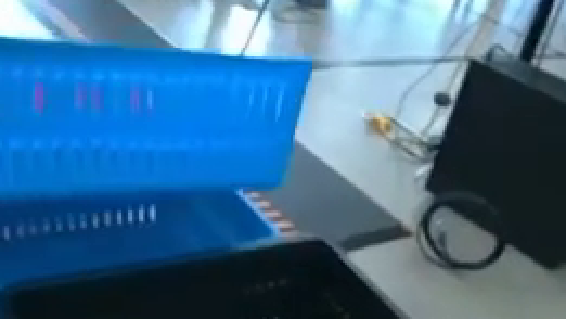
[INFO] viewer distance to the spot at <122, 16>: 3.88 meters
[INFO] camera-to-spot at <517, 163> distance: 2.41 meters
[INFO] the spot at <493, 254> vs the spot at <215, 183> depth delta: 2.03 meters
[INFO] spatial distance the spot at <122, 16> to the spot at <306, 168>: 1.66 meters
